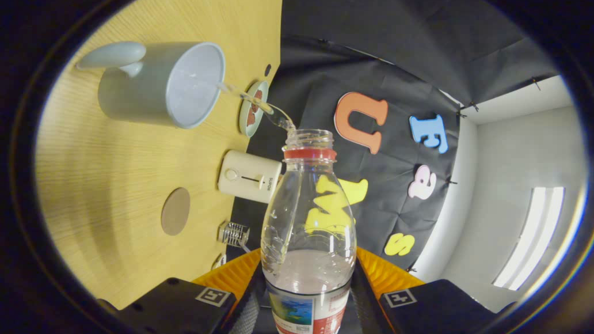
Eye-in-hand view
camera range to the spot at (229, 72)	0.338 metres
depth order the little white box at (249, 176) vs the spot at (418, 117) - farther	the spot at (418, 117)
camera range to the spot at (418, 257)	1.074 metres
